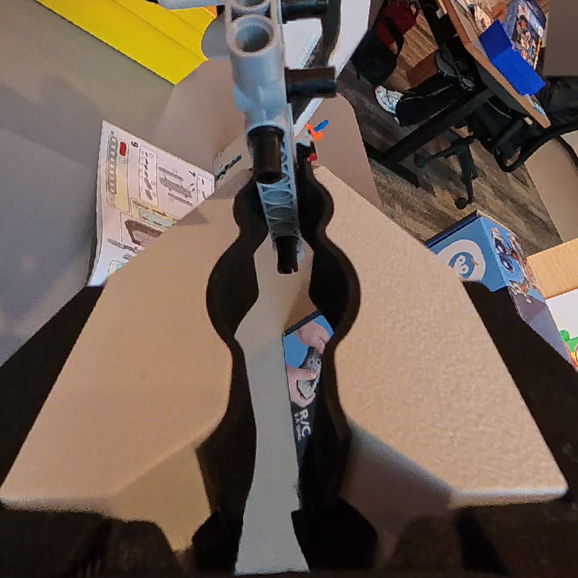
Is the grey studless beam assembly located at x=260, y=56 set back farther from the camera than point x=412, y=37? No.
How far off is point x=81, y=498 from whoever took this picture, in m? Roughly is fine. About 0.07 m.
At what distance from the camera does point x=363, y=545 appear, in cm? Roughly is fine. About 42 cm.
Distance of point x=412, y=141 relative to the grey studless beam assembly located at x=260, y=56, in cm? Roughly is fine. About 274 cm.
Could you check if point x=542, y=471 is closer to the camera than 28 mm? No.
